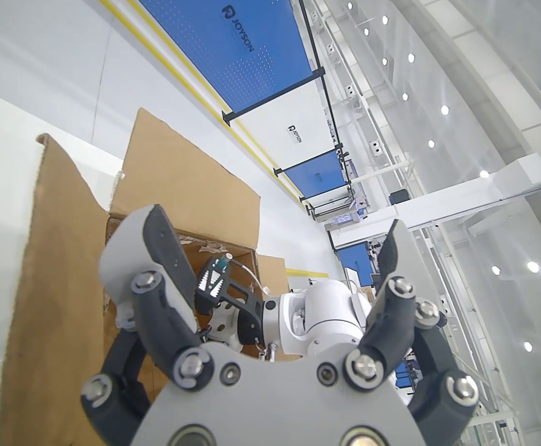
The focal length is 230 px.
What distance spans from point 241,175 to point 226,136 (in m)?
0.432

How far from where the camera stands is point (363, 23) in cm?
634.4

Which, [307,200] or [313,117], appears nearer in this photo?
[313,117]

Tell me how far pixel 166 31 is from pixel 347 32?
758.3 cm

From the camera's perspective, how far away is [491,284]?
5.683 m

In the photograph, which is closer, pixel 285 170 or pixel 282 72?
pixel 282 72

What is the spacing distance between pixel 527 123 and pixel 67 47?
6.834 m

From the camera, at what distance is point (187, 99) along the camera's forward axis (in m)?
1.920

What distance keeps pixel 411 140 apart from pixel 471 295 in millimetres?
4616

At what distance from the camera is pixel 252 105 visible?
2395 mm

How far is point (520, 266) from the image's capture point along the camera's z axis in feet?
16.068

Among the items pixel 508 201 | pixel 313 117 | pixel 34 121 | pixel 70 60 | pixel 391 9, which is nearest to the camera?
pixel 34 121

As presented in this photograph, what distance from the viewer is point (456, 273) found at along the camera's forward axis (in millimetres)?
6211

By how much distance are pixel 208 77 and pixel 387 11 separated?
7362 millimetres

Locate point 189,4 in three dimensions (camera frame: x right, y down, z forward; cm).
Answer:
(-58.1, -154.9, 150.7)

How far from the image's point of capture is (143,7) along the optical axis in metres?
1.558

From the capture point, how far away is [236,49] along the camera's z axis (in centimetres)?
184.1

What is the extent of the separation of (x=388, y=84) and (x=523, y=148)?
4.254 meters

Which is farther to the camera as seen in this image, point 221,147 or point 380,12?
point 380,12

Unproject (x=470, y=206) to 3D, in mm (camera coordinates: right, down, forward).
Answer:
(4582, -379, 4964)

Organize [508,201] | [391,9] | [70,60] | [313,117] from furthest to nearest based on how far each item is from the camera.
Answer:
[391,9], [508,201], [313,117], [70,60]

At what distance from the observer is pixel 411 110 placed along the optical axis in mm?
6544

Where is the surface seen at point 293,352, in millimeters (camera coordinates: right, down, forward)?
(30, 168, 304)
